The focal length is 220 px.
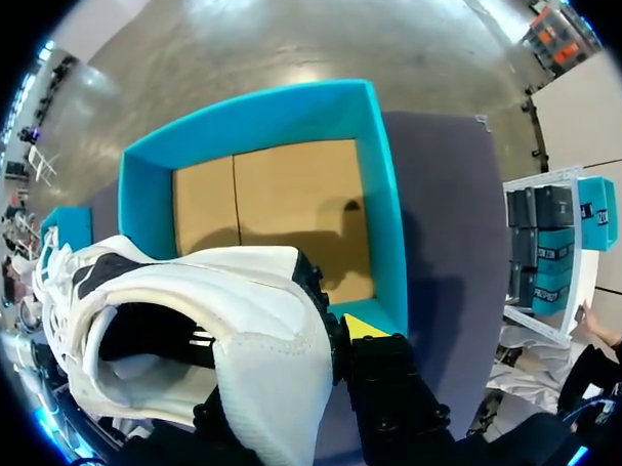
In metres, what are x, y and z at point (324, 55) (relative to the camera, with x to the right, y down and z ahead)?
(0.071, -1.227, 1.117)

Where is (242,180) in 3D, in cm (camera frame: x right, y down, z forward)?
(-11.8, -8.9, 34.8)

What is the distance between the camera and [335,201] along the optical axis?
337 millimetres

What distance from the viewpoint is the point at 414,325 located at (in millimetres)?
334

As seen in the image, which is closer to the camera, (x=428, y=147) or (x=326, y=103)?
(x=326, y=103)

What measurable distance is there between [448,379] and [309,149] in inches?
22.07

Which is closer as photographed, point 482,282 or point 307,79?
point 482,282

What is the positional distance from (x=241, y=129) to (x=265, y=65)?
4.492 ft

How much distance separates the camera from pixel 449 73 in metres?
1.046

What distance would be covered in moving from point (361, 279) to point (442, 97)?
4.881 ft

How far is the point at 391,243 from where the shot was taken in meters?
0.217

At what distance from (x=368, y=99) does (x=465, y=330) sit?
0.448 m

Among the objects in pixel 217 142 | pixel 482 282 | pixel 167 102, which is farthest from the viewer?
pixel 167 102

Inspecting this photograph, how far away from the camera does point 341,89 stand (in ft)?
0.682

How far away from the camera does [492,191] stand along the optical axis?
316 mm

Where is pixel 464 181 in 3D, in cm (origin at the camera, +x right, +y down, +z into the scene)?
(28.7, -9.9, 32.3)

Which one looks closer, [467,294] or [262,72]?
[467,294]

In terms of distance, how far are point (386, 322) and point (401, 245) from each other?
0.109m

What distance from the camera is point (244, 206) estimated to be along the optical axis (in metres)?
0.349

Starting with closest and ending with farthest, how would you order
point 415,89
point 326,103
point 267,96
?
1. point 267,96
2. point 326,103
3. point 415,89

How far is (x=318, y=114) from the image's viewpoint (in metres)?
0.257

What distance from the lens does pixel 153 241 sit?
0.975ft

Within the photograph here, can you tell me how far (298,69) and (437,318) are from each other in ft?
4.993
